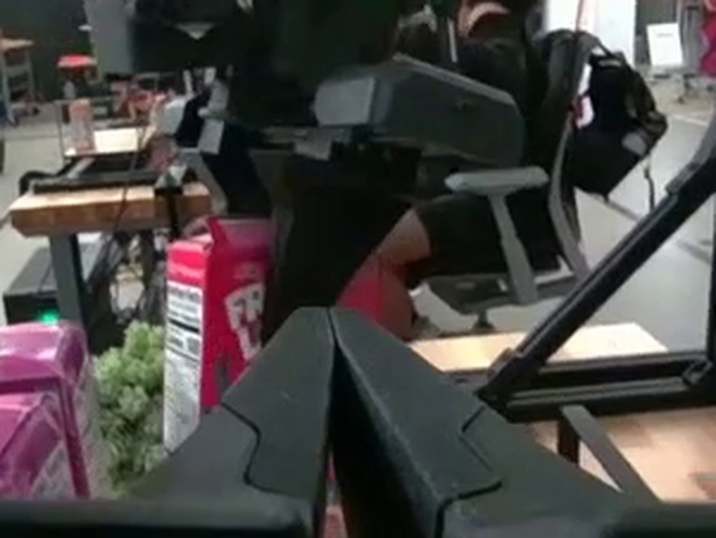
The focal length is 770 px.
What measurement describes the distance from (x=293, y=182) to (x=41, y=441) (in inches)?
4.39

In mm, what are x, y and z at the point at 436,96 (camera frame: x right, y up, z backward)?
(22, 49, -220)

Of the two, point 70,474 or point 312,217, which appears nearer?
point 70,474

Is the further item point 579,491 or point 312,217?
point 312,217

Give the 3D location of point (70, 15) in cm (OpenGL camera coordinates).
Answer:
(-195.8, 172.2, -493.1)

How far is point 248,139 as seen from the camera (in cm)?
30.2

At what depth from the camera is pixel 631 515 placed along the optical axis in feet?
0.128

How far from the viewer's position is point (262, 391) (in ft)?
0.253

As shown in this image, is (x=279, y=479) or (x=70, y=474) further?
(x=70, y=474)

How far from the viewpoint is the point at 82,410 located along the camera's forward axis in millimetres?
245

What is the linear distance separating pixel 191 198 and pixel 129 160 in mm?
318

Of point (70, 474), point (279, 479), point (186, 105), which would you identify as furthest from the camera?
point (186, 105)

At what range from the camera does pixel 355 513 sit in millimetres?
88

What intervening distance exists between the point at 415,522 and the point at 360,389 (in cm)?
1.8

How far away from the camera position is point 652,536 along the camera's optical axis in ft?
0.125

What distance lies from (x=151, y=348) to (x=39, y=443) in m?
0.361

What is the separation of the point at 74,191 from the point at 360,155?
156.5 centimetres

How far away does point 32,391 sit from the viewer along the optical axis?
22.5 cm

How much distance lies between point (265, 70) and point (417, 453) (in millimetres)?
220

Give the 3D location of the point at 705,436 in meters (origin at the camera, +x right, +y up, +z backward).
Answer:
(0.287, -0.138, -0.694)

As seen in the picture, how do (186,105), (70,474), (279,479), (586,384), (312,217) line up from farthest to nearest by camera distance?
(586,384) > (186,105) > (312,217) > (70,474) > (279,479)

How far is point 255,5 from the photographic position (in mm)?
258

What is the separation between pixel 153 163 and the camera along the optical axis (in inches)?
69.91
